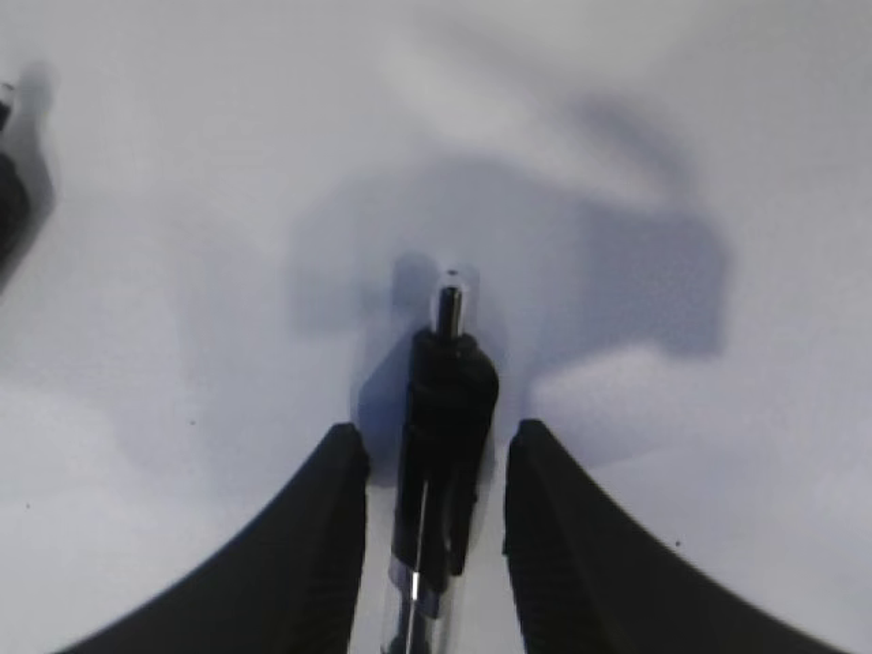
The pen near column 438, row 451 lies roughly 0.4 centimetres from the fingertips.
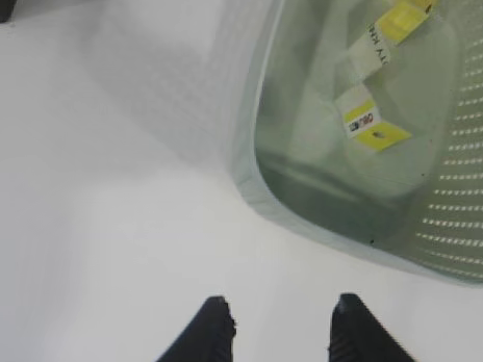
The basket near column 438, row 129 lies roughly 23.6 centimetres from the fingertips.
